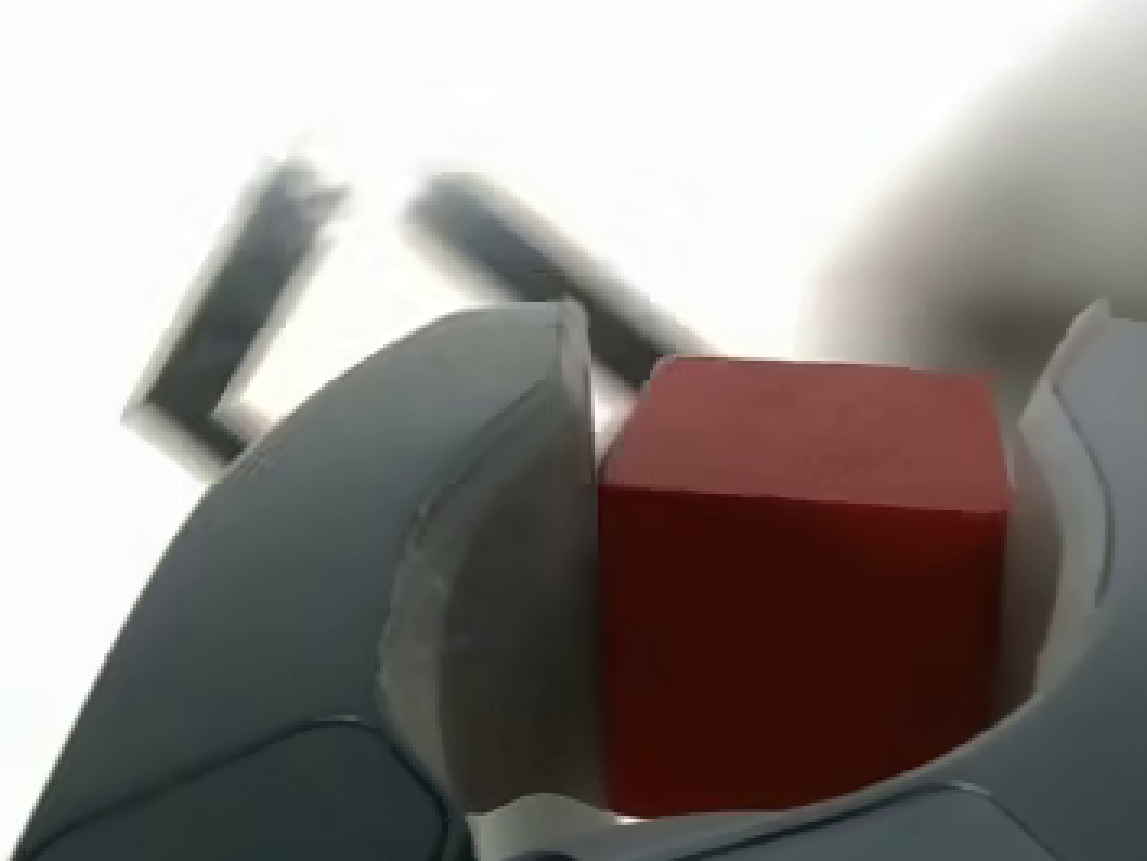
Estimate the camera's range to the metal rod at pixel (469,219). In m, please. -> 0.251 m
